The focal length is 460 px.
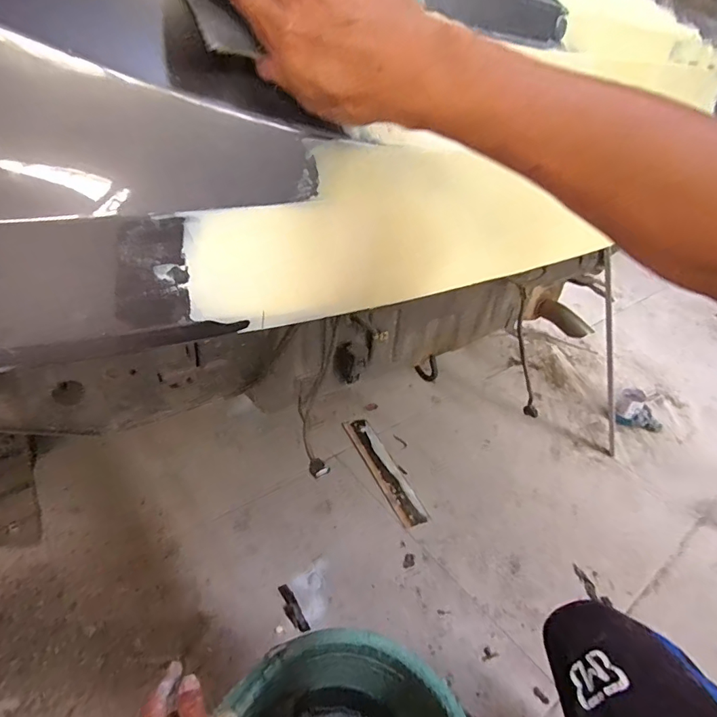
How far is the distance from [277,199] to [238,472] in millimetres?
835

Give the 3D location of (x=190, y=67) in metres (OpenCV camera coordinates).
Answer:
(-0.105, -0.182, 0.271)

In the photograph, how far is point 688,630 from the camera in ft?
2.90

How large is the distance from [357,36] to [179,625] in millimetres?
855

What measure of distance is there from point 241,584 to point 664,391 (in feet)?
4.34

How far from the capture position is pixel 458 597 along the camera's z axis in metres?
0.87

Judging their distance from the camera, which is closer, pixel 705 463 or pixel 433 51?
pixel 433 51

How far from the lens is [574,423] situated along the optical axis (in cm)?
132.2

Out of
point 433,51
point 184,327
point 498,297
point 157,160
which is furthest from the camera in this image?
point 498,297

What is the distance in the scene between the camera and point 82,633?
71.8 centimetres

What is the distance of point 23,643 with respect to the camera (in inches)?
27.46

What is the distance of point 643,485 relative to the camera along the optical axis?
116.8 cm

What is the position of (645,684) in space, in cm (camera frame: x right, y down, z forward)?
(29.1, 33.3, 51.6)

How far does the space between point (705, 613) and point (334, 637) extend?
0.74 metres

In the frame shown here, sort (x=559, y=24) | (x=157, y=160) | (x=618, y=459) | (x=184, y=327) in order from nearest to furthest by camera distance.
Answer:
(x=157, y=160), (x=184, y=327), (x=559, y=24), (x=618, y=459)

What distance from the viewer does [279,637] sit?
769 millimetres

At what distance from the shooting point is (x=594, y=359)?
5.216ft

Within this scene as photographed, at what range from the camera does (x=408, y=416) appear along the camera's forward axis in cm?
126.1

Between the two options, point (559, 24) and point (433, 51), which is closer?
point (433, 51)

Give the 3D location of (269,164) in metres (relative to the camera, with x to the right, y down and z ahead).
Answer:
(-0.063, -0.136, 0.311)

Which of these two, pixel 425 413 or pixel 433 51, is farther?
pixel 425 413

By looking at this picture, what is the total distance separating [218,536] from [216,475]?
0.15 metres

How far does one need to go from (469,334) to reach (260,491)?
0.55 metres
